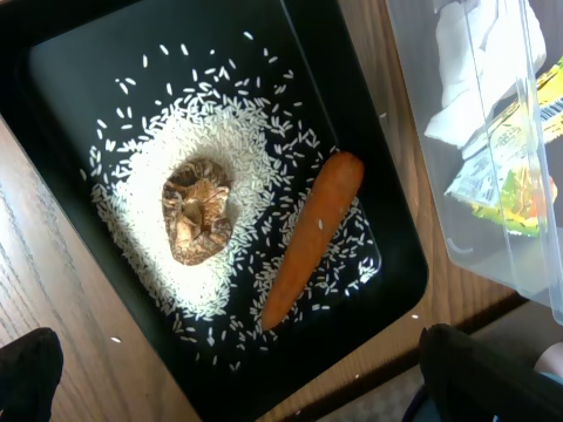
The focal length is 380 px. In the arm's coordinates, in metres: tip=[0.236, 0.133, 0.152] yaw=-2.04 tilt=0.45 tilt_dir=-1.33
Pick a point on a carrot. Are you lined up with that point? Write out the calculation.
Carrot: pixel (331, 195)
Spot straight below the gripper: (154, 224)
Offset right in the picture ≈ 0.112 m
Offset up in the picture ≈ 0.019 m
Picture right, in the arm's axes = (cos(yaw), sin(yaw)) = (cos(-2.04), sin(-2.04)) = (-0.452, -0.892)
Picture up, in the arm's axes = (-sin(yaw), cos(yaw)) = (0.892, -0.452)
Move = offset right * picture right + offset up * picture up = 0.112 * (-0.452, -0.892) + 0.019 * (0.892, -0.452) = (-0.034, -0.108) m
New position = tip + move = (0.236, 0.133) + (-0.034, -0.108) = (0.202, 0.025) m
Distance to move = sqrt((-0.034)^2 + (-0.108)^2) = 0.113 m
Lined up (within 0.02 m)? 0.113 >= 0.02, so no
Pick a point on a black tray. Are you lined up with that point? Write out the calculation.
Black tray: pixel (300, 28)
Spot straight below the gripper: (154, 224)
Offset right in the picture ≈ 0.095 m
Offset up in the picture ≈ 0.126 m
Picture right, in the arm's axes = (cos(yaw), sin(yaw)) = (cos(-2.04), sin(-2.04)) = (-0.452, -0.892)
Picture up, in the arm's axes = (-sin(yaw), cos(yaw)) = (0.892, -0.452)
Move = offset right * picture right + offset up * picture up = 0.095 * (-0.452, -0.892) + 0.126 * (0.892, -0.452) = (0.069, -0.142) m
New position = tip + move = (0.236, 0.133) + (0.069, -0.142) = (0.305, -0.009) m
Distance to move = sqrt(0.069^2 + (-0.142)^2) = 0.158 m
Lined up (within 0.02 m)? 0.158 >= 0.02, so no
